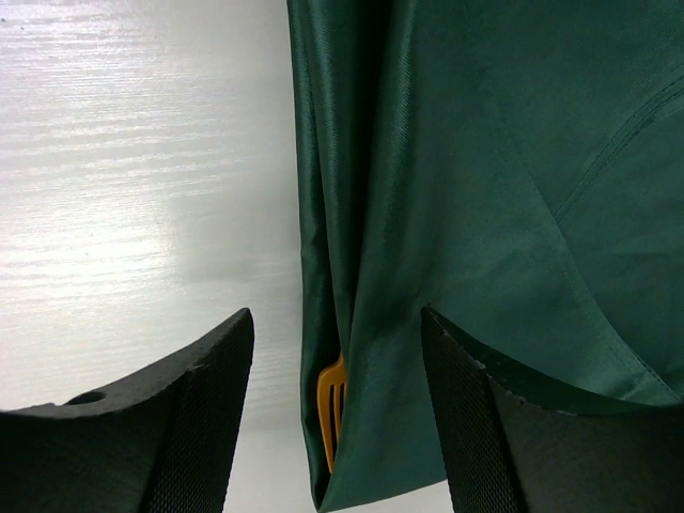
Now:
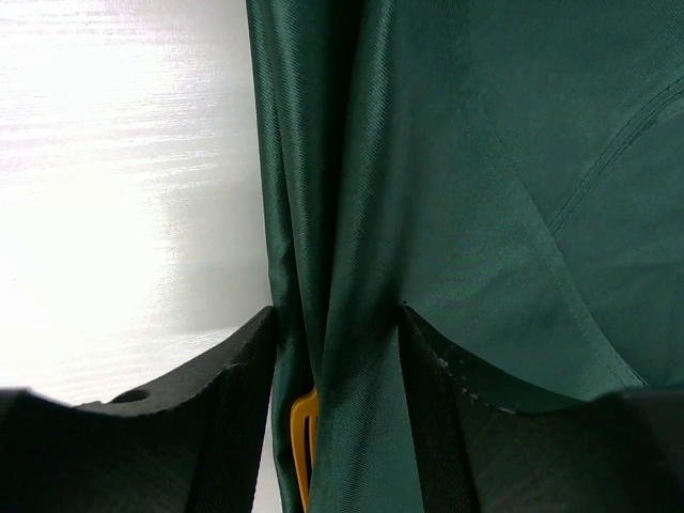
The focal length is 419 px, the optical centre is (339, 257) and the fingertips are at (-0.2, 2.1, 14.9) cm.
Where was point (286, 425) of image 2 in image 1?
[313, 393]
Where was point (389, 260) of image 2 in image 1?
[412, 242]
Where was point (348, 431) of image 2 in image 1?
[374, 399]
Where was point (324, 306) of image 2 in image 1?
[353, 282]
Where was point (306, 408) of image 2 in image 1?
[331, 377]
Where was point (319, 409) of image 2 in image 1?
[345, 378]
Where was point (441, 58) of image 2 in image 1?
[460, 63]
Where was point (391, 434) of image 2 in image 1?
[414, 403]
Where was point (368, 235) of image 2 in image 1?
[393, 219]
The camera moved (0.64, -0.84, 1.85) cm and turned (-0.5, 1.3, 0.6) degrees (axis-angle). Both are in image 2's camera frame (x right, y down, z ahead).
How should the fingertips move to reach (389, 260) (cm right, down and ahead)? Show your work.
In image 1: (412, 242)
Lens distortion: small
Without the rotation = (412, 242) rotated by (0.5, -1.3, -0.6) degrees = (402, 238)
Parallax in y = 238 - 260 = -22 px
Pixels from centre = 238 - 257 = -19 px
Depth = (focal length * move down - pixels from centre * move ahead) / parallax = (419 * (-0.84) - (-19) * 1.85) / (-22) = (-351.96 - (-35.15)) / (-22) = -316.81 / (-22) = 14.4 cm
Right of the camera = (x - centre x) * depth / focal length = (389 - 339) * 14.4 / 419 = 1.7 cm
Down from the camera = (y - centre y) * depth / focal length = (260 - 257) * 14.4 / 419 = 0.1 cm
Offset = (right, down, depth) - fingertips = (1.7, 0.1, 14.4) - (-0.2, 2.1, 14.9) = (1.9, -2.0, -0.5) cm
Between the fingers? maybe
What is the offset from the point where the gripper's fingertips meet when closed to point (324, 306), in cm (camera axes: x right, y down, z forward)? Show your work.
In image 1: (353, 282)
Lens distortion: small
Without the rotation = (353, 282) rotated by (0.5, -1.3, -0.6) degrees = (344, 278)
Parallax in y = 278 - 306 = -28 px
Pixels from centre = 278 - 257 = 21 px
Depth = (focal length * move down - pixels from centre * move ahead) / parallax = (419 * (-0.84) - 21 * 1.85) / (-28) = (-351.96 - 38.85) / (-28) = -390.81 / (-28) = 14.0 cm
Right of the camera = (x - centre x) * depth / focal length = (324 - 339) * 14.0 / 419 = -0.5 cm
Down from the camera = (y - centre y) * depth / focal length = (306 - 257) * 14.0 / 419 = 1.6 cm
Offset = (right, down, depth) - fingertips = (-0.5, 1.6, 14.0) - (-0.2, 2.1, 14.9) = (-0.3, -0.5, -0.9) cm
Between the fingers? yes
